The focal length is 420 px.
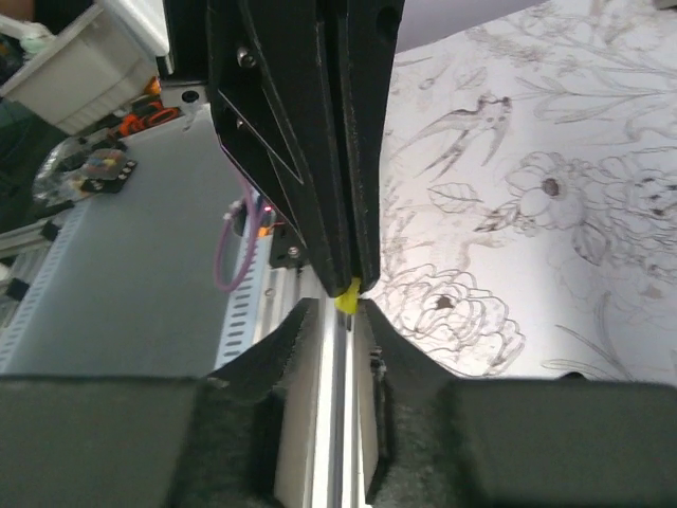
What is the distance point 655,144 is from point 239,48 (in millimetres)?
405

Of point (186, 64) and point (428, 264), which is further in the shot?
point (428, 264)

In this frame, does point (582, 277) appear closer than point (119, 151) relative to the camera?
Yes

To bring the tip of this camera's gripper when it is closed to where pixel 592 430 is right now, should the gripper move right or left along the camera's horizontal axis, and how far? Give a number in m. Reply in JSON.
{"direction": "right", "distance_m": 0.025}

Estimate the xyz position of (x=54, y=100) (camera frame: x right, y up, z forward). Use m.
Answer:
(-0.564, 0.307, 0.807)

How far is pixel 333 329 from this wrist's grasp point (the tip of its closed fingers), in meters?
0.249

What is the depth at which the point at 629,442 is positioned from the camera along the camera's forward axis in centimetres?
3.1

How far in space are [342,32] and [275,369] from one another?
0.292ft

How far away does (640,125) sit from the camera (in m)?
0.392

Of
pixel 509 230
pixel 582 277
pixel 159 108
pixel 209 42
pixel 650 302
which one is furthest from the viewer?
pixel 159 108

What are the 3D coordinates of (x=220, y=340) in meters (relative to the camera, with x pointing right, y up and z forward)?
(-0.126, -0.087, 0.432)

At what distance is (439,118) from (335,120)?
425mm

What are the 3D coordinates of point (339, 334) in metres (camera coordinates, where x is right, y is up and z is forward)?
(-0.003, -0.073, 0.389)

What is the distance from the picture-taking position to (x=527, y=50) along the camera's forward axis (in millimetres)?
516

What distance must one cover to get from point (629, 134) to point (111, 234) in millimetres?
667

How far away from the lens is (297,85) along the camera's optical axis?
4.37 inches

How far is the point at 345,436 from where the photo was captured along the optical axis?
0.337 meters

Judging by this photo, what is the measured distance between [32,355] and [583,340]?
2.060 feet

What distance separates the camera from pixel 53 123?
0.857 m

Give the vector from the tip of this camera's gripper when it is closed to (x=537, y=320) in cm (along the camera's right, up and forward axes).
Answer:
(16.1, -3.3, 17.9)

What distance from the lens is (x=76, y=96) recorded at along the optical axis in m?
0.798

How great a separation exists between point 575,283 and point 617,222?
0.068 metres

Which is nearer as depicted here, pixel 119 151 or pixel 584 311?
pixel 584 311

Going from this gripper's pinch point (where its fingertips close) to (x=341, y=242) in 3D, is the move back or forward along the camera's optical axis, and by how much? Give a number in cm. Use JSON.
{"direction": "back", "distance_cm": 1.8}

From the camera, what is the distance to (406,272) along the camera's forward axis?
400 millimetres

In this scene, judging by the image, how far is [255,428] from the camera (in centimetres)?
6.0

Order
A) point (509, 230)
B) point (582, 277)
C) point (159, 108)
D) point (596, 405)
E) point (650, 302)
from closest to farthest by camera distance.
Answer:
point (596, 405)
point (650, 302)
point (582, 277)
point (509, 230)
point (159, 108)
